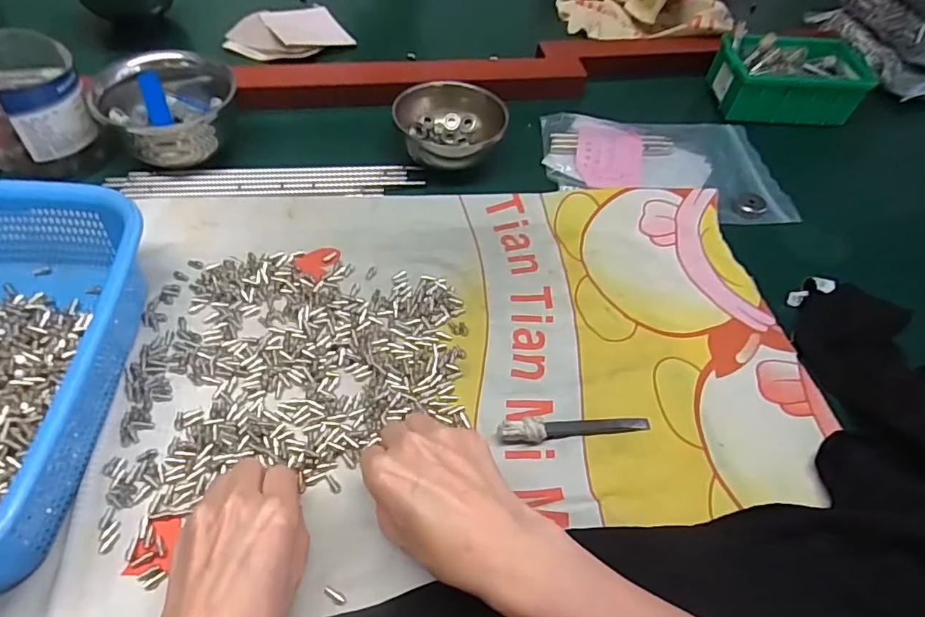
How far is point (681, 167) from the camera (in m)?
0.54
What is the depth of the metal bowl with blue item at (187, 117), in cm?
50.0
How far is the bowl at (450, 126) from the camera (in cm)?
52.1
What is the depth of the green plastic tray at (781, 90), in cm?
61.0
